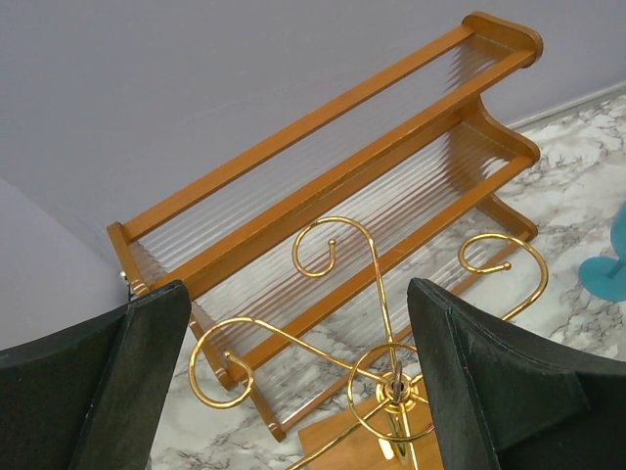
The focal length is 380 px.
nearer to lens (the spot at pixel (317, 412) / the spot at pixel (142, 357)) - The spot at pixel (142, 357)
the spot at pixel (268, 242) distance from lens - 506 mm
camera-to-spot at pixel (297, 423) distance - 508 mm
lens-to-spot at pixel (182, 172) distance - 622 mm
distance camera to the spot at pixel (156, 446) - 536 mm
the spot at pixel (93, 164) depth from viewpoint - 560 mm
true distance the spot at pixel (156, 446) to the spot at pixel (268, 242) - 332 mm
